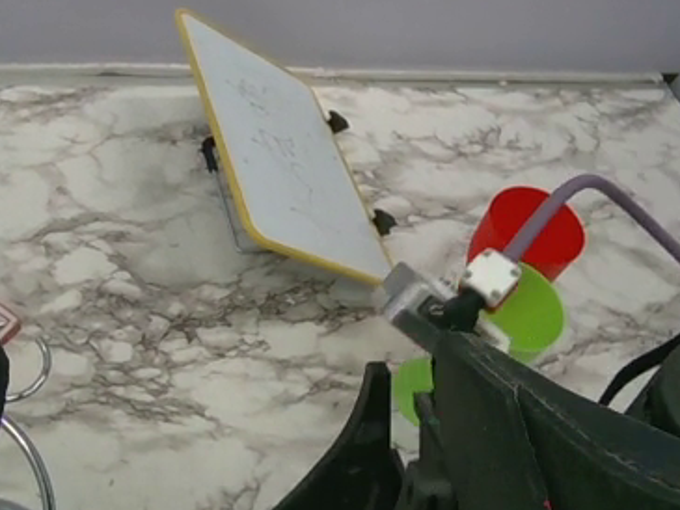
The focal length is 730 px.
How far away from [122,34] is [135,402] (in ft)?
1.431

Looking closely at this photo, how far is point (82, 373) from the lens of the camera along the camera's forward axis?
609 millimetres

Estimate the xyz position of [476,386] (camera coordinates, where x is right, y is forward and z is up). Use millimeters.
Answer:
(23, 126, -22)

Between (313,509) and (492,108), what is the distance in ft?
2.325

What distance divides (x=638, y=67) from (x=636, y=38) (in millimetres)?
66

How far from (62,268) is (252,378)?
206 mm

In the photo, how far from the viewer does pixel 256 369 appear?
25.94 inches

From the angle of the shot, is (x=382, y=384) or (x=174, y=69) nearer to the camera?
(x=382, y=384)

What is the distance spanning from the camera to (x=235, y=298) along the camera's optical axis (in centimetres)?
69.7

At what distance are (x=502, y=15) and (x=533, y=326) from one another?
0.510 meters

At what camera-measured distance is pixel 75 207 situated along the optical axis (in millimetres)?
705

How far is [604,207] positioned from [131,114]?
56.9cm

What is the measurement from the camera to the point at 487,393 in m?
0.120

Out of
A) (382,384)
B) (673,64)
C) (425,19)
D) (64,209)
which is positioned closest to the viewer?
(382,384)

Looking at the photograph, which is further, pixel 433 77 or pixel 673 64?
pixel 673 64

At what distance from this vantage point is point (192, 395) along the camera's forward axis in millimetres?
627

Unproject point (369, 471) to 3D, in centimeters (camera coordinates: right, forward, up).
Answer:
(1.5, 37.8, -11.1)

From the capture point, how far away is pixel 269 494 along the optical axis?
59.7 centimetres

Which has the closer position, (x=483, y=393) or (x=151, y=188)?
(x=483, y=393)

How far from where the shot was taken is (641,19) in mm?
1026

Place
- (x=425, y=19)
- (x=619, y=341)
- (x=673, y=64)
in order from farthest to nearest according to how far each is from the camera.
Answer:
(x=673, y=64) > (x=425, y=19) > (x=619, y=341)

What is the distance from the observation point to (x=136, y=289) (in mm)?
672

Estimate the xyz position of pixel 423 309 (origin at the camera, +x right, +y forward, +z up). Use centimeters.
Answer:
(3.3, 30.1, -2.2)
